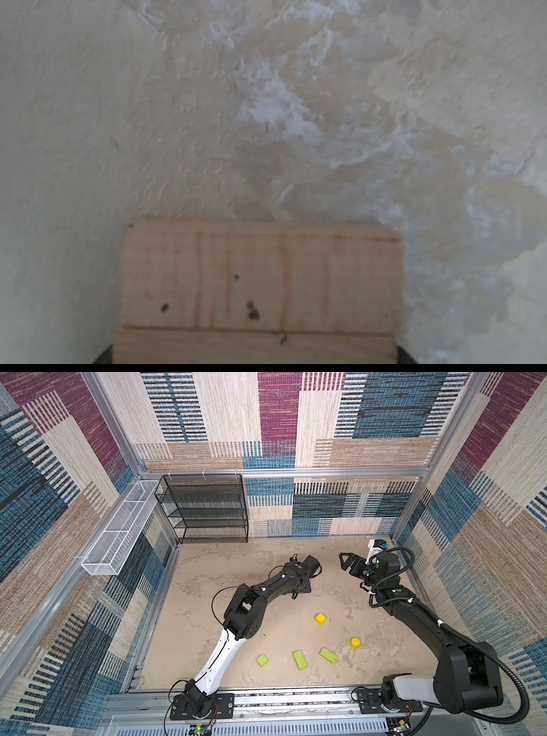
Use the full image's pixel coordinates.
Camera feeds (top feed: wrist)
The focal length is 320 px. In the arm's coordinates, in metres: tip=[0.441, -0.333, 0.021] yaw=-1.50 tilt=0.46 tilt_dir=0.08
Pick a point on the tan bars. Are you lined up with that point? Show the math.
Tan bars: pixel (256, 285)
Spot straight below the gripper: (252, 337)
Offset right in the picture ≈ 0.001 m
Offset up in the picture ≈ 0.017 m
Picture right, in the arm's axes = (cos(yaw), sin(yaw)) = (cos(-1.50), sin(-1.50)) = (0.071, -0.997)
Picture up, in the arm's axes = (-sin(yaw), cos(yaw)) = (0.997, 0.071)
Move = offset right × picture right + offset up × picture up = 0.001 × (0.071, -0.997) + 0.017 × (0.997, 0.071) = (0.017, 0.000) m
New position = tip + move = (0.441, -0.333) + (0.017, 0.000) = (0.458, -0.333) m
Length of the move = √(0.017² + 0.000²) = 0.017 m
Lined up (within 0.02 m)? 0.017 < 0.02, so yes
